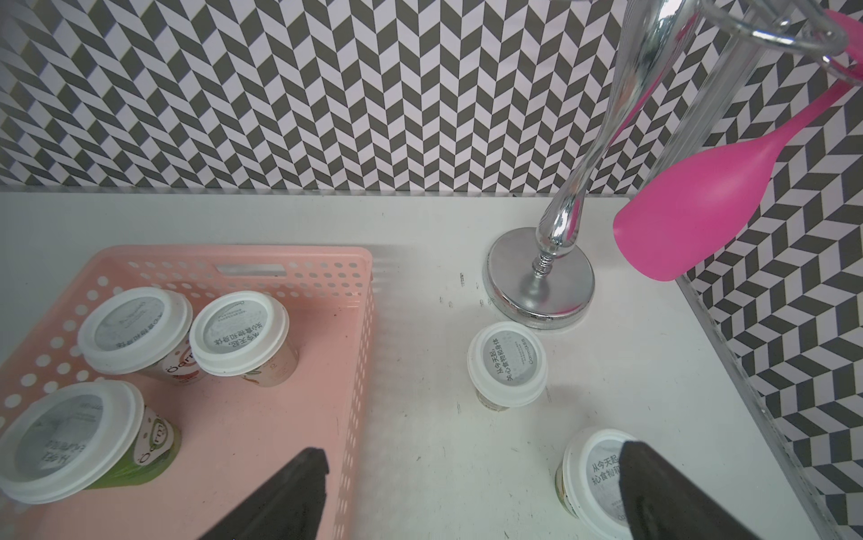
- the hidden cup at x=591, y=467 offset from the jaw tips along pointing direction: 3.4 in
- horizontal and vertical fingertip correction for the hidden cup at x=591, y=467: right by 4.1 in; down by 5.3 in
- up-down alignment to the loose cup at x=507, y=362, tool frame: down by 3.6 in
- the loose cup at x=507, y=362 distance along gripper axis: 5.9 in
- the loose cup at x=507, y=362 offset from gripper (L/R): right by 1.8 in
